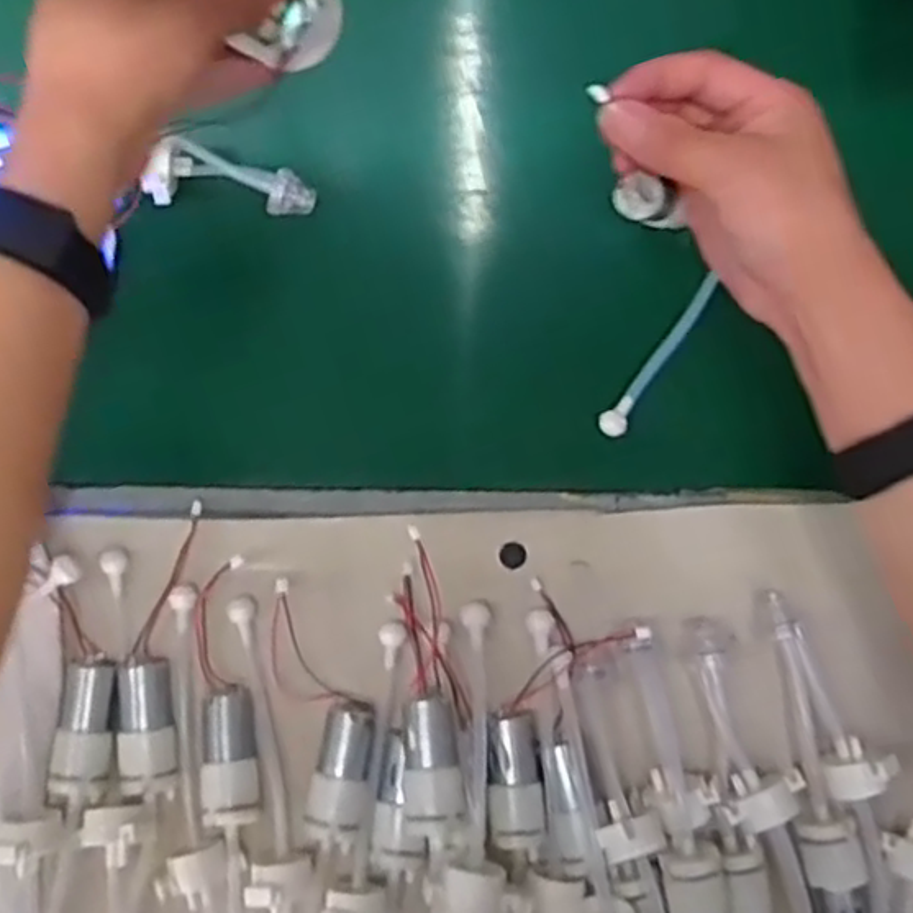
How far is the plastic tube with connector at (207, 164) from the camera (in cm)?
53.1
